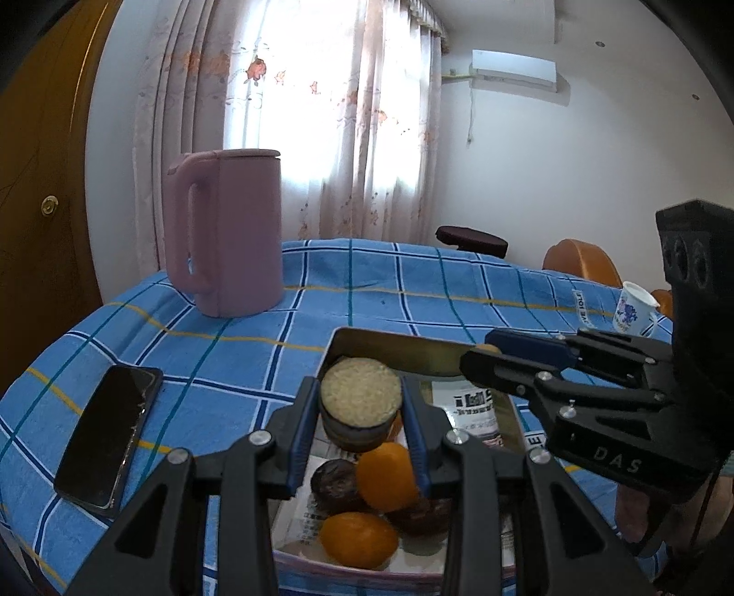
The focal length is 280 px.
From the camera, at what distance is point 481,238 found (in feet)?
6.689

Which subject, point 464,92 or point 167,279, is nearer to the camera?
point 167,279

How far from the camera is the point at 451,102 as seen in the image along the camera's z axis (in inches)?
78.74

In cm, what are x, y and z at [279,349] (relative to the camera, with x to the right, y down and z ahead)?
(-8.4, 3.8, 28.5)

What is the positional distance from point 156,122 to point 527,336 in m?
0.955

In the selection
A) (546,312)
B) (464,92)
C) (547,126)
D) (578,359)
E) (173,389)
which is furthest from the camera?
(464,92)

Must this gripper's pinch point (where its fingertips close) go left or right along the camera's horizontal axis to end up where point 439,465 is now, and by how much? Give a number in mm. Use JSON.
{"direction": "right", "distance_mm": 24}

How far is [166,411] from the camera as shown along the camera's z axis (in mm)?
189

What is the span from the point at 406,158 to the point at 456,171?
0.674 metres

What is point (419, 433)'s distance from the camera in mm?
81

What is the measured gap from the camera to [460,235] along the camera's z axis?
202.9 cm

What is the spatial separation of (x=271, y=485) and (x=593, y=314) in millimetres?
636

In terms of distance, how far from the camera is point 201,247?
0.297m

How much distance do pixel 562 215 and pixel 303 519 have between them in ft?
9.029

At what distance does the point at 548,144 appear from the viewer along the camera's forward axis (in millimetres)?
1716

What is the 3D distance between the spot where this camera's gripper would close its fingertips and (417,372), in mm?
153

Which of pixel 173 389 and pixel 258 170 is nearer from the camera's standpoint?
pixel 173 389

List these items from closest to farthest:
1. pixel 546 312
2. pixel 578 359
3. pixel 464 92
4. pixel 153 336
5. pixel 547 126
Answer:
pixel 578 359, pixel 153 336, pixel 546 312, pixel 547 126, pixel 464 92

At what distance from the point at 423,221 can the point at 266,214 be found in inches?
90.49

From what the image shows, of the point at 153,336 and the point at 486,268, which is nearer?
the point at 153,336

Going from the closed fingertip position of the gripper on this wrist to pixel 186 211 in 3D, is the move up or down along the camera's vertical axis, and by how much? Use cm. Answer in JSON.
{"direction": "up", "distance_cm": 14.2}

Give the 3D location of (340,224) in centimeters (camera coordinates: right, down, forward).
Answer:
(-9.8, -46.9, 142.9)

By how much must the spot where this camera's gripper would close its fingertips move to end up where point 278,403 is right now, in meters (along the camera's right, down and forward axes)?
(-0.067, 0.040, 0.089)

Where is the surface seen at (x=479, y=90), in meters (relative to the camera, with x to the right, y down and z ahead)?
(1.127, -2.090, 1.817)

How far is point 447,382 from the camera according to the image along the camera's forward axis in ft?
0.852

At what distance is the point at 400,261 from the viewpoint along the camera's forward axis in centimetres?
46.0

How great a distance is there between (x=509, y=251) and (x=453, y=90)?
167.4 cm
